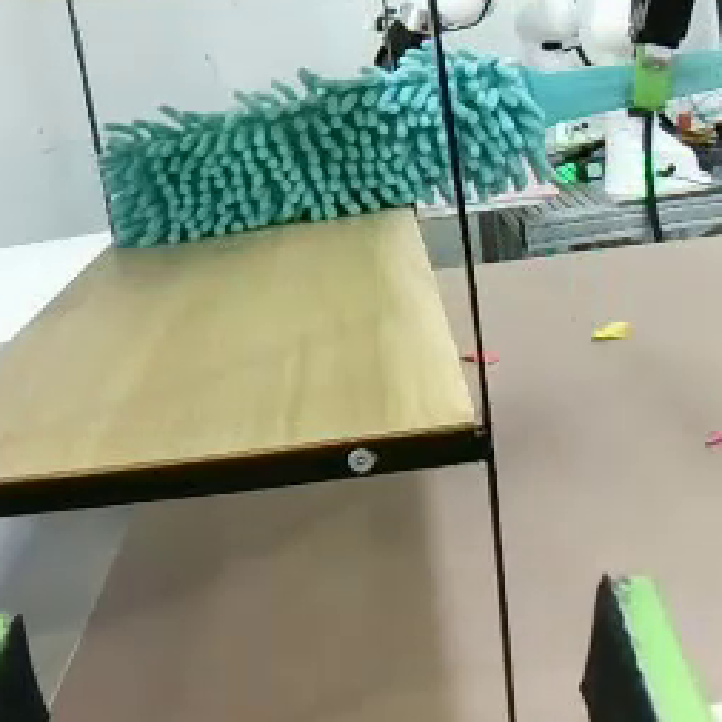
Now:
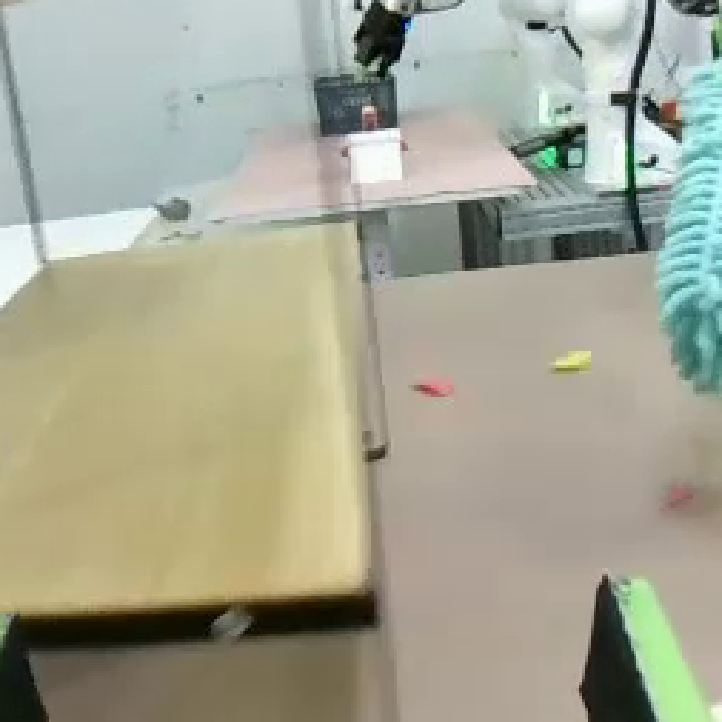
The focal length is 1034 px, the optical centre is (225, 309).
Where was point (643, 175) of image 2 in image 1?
[661, 183]
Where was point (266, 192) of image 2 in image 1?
hidden
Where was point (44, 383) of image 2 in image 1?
[144, 314]
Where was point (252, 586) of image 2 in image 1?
[376, 429]
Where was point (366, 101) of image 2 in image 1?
hidden
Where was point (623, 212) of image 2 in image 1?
[643, 220]
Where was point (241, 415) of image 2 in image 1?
[335, 323]
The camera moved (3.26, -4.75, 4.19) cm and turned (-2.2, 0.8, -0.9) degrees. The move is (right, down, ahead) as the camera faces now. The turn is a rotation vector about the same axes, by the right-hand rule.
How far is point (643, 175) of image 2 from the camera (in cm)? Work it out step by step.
Match in image 1: (661, 183)
Lens distortion: too large to triangulate
Depth: about 186.0 cm
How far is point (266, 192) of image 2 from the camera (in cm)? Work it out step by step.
Match in image 1: hidden, so can't triangulate
Depth: about 201.9 cm
